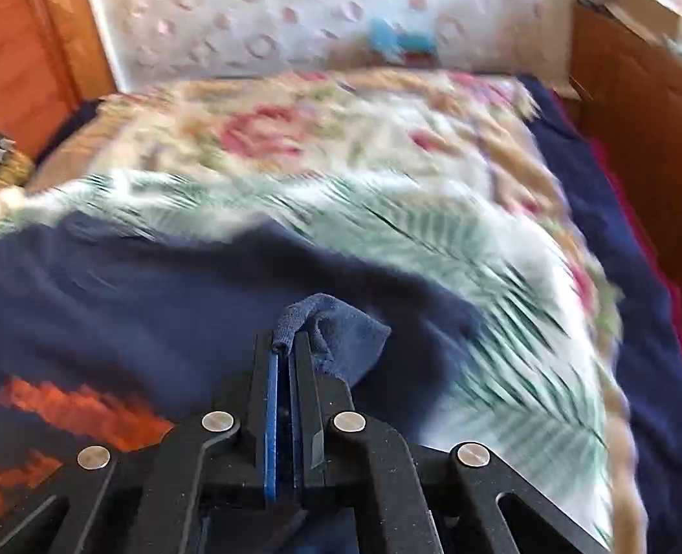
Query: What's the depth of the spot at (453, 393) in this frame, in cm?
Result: 23.2 centimeters
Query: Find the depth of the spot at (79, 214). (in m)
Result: 0.359 meters
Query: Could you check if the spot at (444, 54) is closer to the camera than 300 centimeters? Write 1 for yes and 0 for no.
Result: 1
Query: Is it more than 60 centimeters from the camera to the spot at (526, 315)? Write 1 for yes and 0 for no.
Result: 0
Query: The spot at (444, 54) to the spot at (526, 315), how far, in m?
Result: 1.787 meters
